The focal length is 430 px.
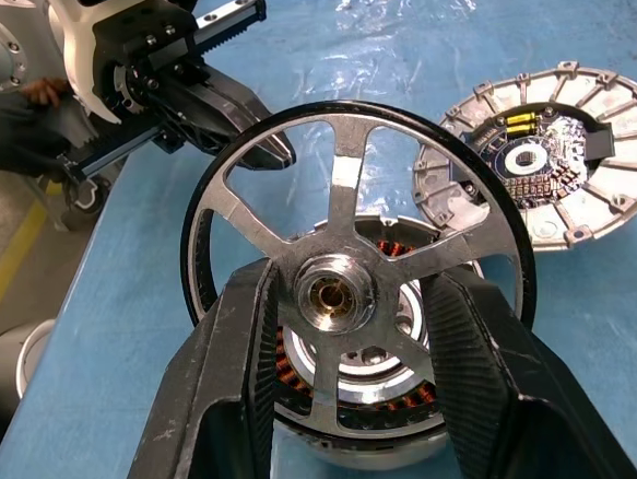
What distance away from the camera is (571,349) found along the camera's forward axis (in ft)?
0.567

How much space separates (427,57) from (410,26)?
5.1 centimetres

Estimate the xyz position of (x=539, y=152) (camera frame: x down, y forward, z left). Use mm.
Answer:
(-35, 178, -90)

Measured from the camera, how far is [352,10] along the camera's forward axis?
38.4 centimetres

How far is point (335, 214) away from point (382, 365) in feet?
0.240

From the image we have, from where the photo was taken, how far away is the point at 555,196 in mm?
165

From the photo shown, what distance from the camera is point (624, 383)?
0.535ft

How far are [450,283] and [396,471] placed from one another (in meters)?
0.103

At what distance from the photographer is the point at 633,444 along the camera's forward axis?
5.97 inches

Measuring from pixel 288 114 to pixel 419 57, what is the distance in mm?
256

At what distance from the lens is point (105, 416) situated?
0.190 meters

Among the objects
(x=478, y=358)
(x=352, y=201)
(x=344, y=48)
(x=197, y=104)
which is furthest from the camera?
(x=344, y=48)

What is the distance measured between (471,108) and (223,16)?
0.406 feet

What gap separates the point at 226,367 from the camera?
0.063m

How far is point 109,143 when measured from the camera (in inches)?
7.49

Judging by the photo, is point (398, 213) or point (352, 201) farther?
point (398, 213)

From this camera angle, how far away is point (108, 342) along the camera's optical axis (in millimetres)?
214

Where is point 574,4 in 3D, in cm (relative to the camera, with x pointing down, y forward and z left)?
(-17.6, 32.5, -19.2)

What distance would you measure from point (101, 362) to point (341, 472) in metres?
0.128

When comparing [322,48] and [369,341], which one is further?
[322,48]

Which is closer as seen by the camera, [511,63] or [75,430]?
[75,430]

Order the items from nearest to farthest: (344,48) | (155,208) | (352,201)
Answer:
(352,201) → (155,208) → (344,48)

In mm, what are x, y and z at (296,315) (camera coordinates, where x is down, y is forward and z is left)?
(18, 100, 5)
